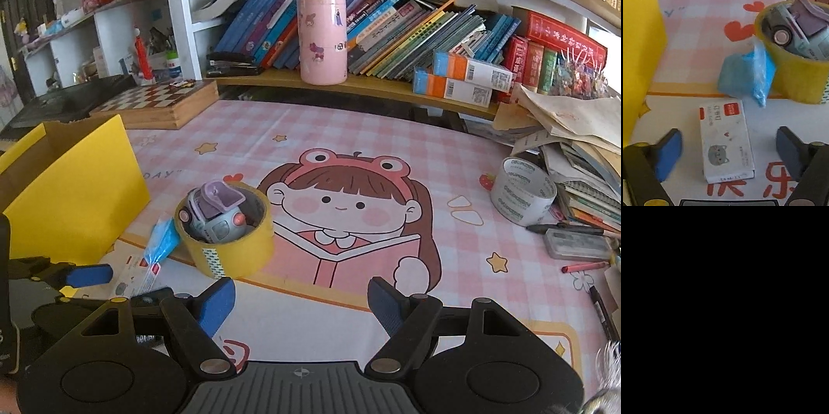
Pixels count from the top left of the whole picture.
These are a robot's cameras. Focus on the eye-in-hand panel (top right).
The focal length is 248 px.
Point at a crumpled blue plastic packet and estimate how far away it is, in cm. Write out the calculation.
Position in the image: (746, 75)
Opposite edges: (740, 98), (757, 39)
Size in pixels = √((757 - 740)² + (98 - 39)²) = 61 px
Actual size ≈ 4.2 cm
Distance = focal length × actual size / size in pixels = 248 × 4.2 / 61 = 17.1 cm
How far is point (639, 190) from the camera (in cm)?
6.5
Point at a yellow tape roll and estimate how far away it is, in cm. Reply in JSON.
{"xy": [812, 76], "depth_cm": 16.0}
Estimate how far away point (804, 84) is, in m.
0.167
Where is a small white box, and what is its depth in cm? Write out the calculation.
Position in the image: (726, 141)
Opposite edges: (702, 144), (749, 137)
Size in pixels = √((749 - 702)² + (144 - 137)²) = 48 px
Actual size ≈ 3.0 cm
Distance = focal length × actual size / size in pixels = 248 × 3.0 / 48 = 15.5 cm
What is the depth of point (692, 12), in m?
0.276
